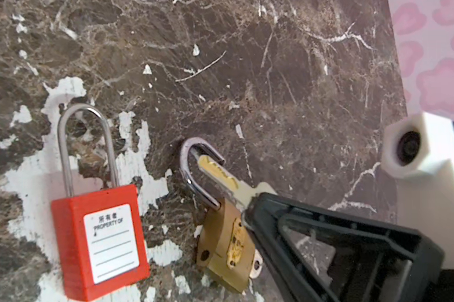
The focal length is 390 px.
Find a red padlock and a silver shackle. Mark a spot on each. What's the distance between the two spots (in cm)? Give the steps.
Red padlock: at (97, 220), depth ≈ 18.4 cm
Silver shackle: at (77, 107), depth ≈ 19.5 cm
Gap in the image plane ≈ 5.3 cm
Depth gap = 19.5 − 18.4 = 1.1 cm
Straight-line distance = √(gap in the image plane² + depth gap²) = √(5.3² + 1.1²) = 5.4 cm
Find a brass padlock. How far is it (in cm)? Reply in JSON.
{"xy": [228, 256], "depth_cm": 25.0}
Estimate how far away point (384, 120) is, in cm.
55.9
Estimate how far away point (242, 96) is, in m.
0.316
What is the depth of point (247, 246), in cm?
26.4
